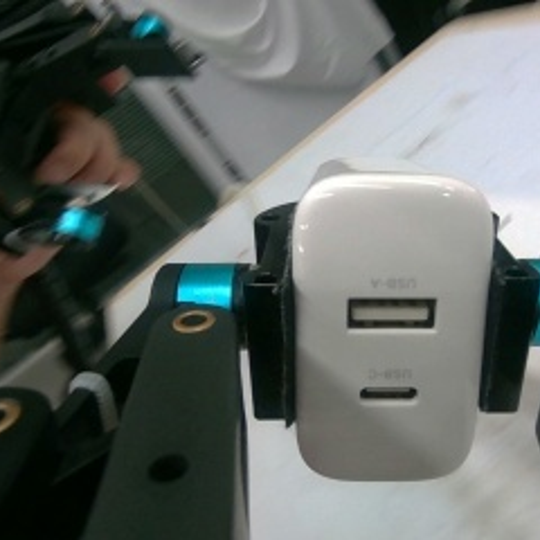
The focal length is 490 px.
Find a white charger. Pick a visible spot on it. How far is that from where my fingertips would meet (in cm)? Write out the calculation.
Where the fingertips would meet: at (371, 298), depth ≈ 11.2 cm
White charger: at (394, 223), depth ≈ 7.5 cm
Ahead = object depth − fingertip depth = 7.5 − 11.2 = -3.7 cm
Right of the fingertips ≈ 0.1 cm
Down from the fingertips ≈ -1.4 cm
Straight-line distance = √(ahead² + right² + down²) = √((-3.7)² + 0.1² + (-1.4)²) = 4.0 cm
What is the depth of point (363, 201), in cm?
7.4
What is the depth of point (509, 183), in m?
0.301
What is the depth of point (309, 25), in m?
1.268
